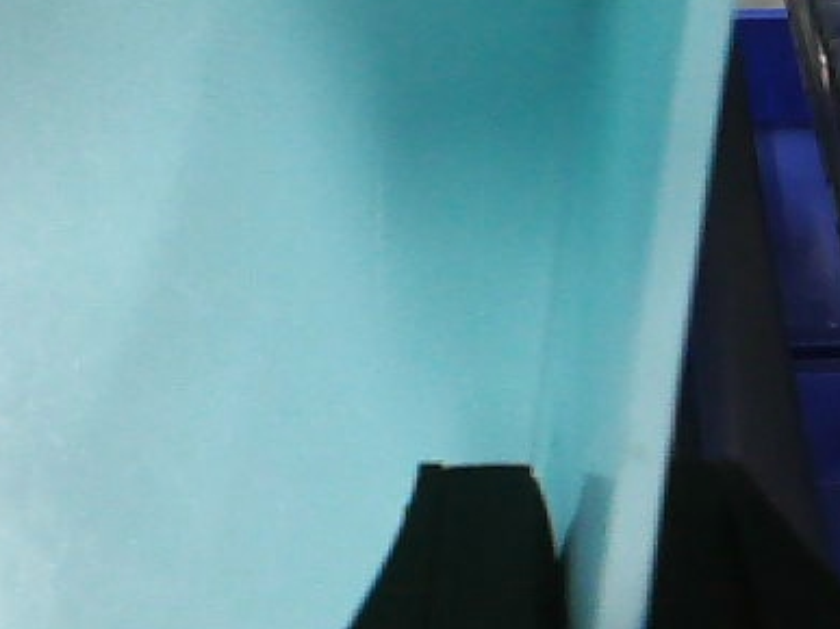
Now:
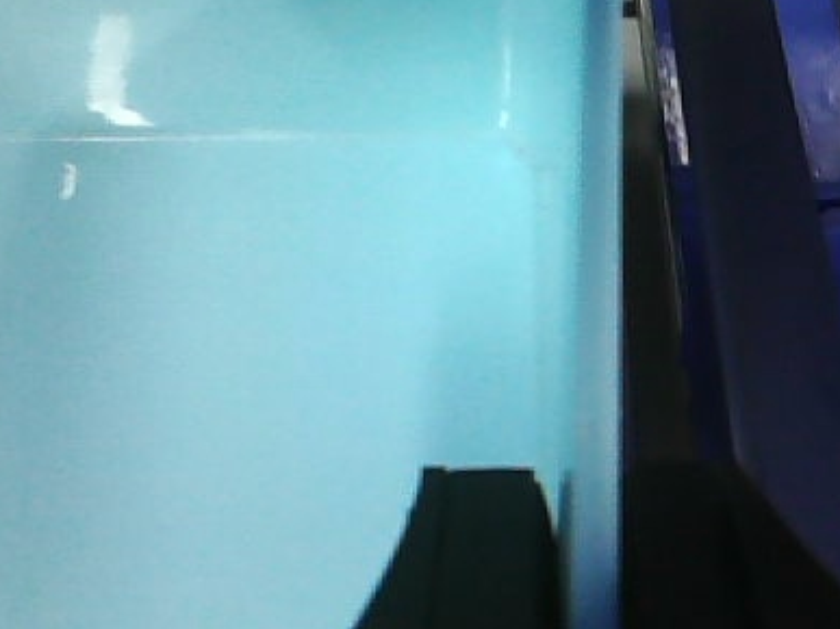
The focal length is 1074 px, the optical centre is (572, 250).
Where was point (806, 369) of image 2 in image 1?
[767, 447]
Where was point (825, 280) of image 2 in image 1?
[786, 378]
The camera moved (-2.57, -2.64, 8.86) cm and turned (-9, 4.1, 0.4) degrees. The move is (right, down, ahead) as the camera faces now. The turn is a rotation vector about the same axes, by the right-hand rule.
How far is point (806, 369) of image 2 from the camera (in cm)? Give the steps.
Same point in image 1: (767, 447)
Lens distortion: small
With the camera's turn undone = (767, 447) rotated by (9, -4.1, -0.4) degrees = (687, 274)
Parallax in x = 687 − 806 = -119 px
Pixels from centre = 687 − 572 = 115 px
Depth = (focal length × move right − pixels from centre × move ahead) / parallax = (1074 × (-2.57) − 115 × 8.86) / (-119) = (-2760.18 − 1018.9) / (-119) = -3779.08 / (-119) = 31.8 cm
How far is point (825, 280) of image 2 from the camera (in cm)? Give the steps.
Same point in image 1: (786, 378)
Lens distortion: small
With the camera's turn undone = (786, 378) rotated by (9, -4.1, -0.4) degrees = (706, 207)
Parallax in x = 706 − 825 = -119 px
Pixels from centre = 706 − 572 = 134 px
Depth = (focal length × move right − pixels from centre × move ahead) / parallax = (1074 × (-2.57) − 134 × 8.86) / (-119) = (-2760.18 − 1187.24) / (-119) = -3947.42 / (-119) = 33.2 cm
